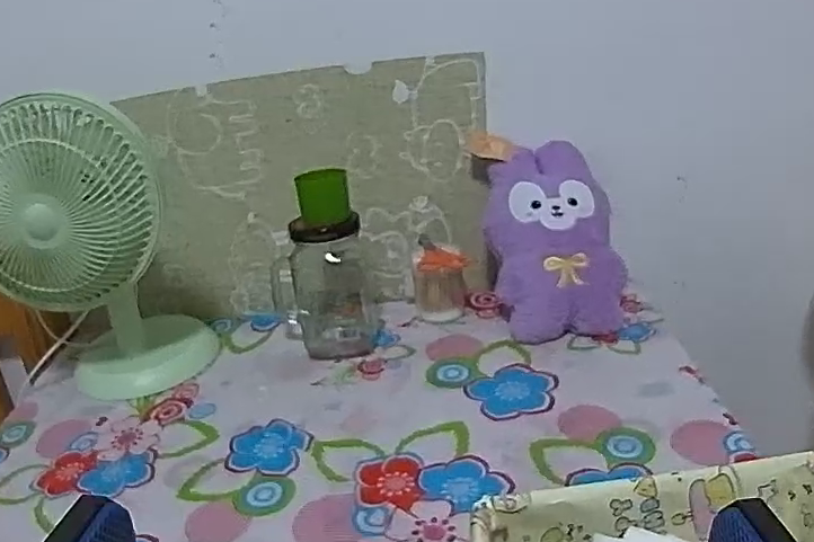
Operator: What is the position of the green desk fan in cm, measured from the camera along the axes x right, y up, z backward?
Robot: [-32.3, 7.5, -54.8]
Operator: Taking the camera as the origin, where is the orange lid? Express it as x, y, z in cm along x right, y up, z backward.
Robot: [2.2, 4.9, -72.6]
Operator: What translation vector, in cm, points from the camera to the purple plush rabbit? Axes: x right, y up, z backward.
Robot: [13.8, 6.5, -69.2]
